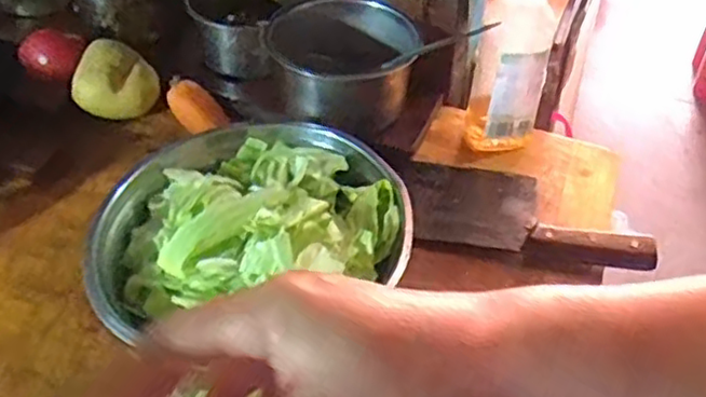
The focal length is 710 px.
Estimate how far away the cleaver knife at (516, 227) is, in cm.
67.8
